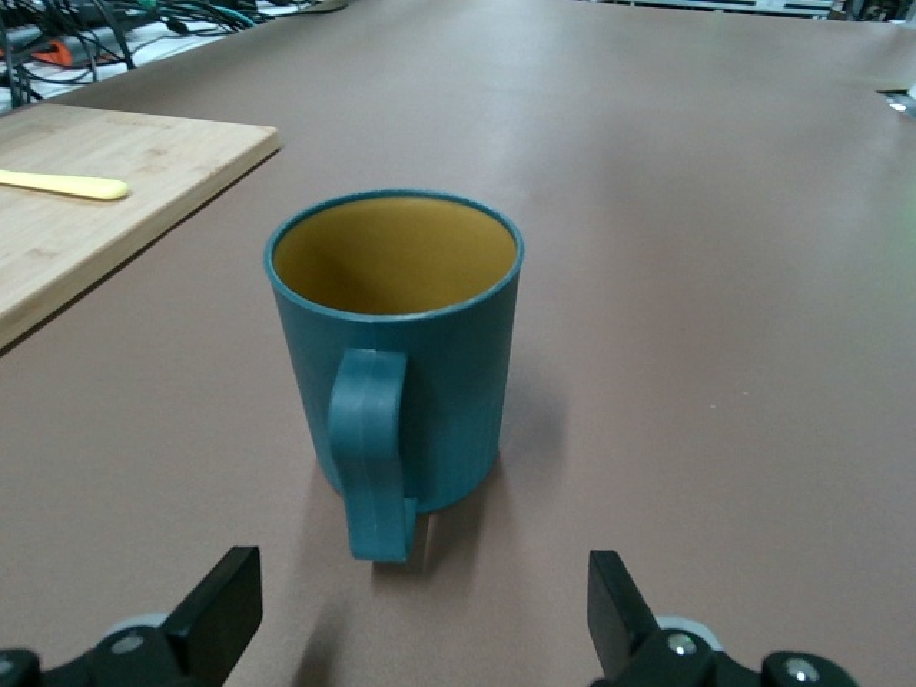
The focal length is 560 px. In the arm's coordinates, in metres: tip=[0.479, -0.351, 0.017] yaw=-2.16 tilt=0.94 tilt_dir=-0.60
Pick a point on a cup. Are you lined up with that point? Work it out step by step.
Cup: at (417, 372)
Spot straight below the gripper: (430, 597)
Gap right in the picture ≈ -0.003 m
Gap up in the picture ≈ 0.034 m
Picture right, in the arm's axes = (cos(yaw), sin(yaw)) = (cos(-2.16), sin(-2.16)) = (-0.556, -0.831)
Picture up, in the arm's axes = (-sin(yaw), cos(yaw)) = (0.831, -0.556)
Move = gap right × picture right + gap up × picture up = -0.003 × (-0.556, -0.831) + 0.034 × (0.831, -0.556) = (0.030, -0.016) m
Goal = tip + move = (0.479, -0.351) + (0.030, -0.016) = (0.509, -0.367) m
Length of the move = √(0.030² + (-0.016)²) = 0.034 m
Lined up (within 0.02 m)? 0.034 ≥ 0.02, so no
